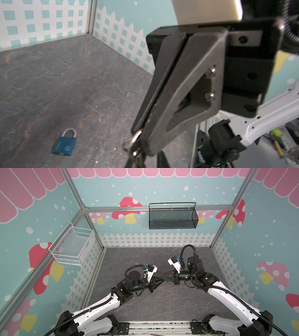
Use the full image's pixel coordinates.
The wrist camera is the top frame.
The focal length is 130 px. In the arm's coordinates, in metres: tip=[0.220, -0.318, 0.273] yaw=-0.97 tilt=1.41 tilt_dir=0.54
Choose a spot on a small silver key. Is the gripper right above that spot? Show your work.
Small silver key: pixel (141, 166)
Going straight down, the gripper lands at: (144, 160)
Offset right in the image ≈ -0.004 m
Offset up in the image ≈ -0.008 m
Image right, in the arm's axes = (cos(yaw), sin(yaw)) = (cos(-0.97), sin(-0.97)) = (0.565, -0.825)
Image up, in the arm's axes = (-sin(yaw), cos(yaw)) = (0.825, 0.565)
Move = offset right × image right + offset up × image up = -0.004 × (0.565, -0.825) + (-0.008) × (0.825, 0.565) = (-0.009, -0.001) m
Goal = tip + move = (0.220, -0.318) + (-0.009, -0.001) = (0.211, -0.319) m
Length of the move = √((-0.009)² + (-0.001)²) = 0.009 m
Lined up (within 0.02 m)? 0.009 < 0.02, so yes
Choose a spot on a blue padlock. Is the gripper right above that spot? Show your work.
Blue padlock: pixel (64, 146)
Going straight down, the gripper lands at: (144, 160)
Offset right in the image ≈ -0.102 m
Offset up in the image ≈ 0.120 m
Image right, in the arm's axes = (cos(yaw), sin(yaw)) = (cos(-0.97), sin(-0.97)) = (0.565, -0.825)
Image up, in the arm's axes = (-sin(yaw), cos(yaw)) = (0.825, 0.565)
Move = offset right × image right + offset up × image up = -0.102 × (0.565, -0.825) + 0.120 × (0.825, 0.565) = (0.041, 0.152) m
Goal = tip + move = (0.220, -0.318) + (0.041, 0.152) = (0.261, -0.166) m
Length of the move = √(0.041² + 0.152²) = 0.157 m
Lined up (within 0.02 m)? 0.157 ≥ 0.02, so no
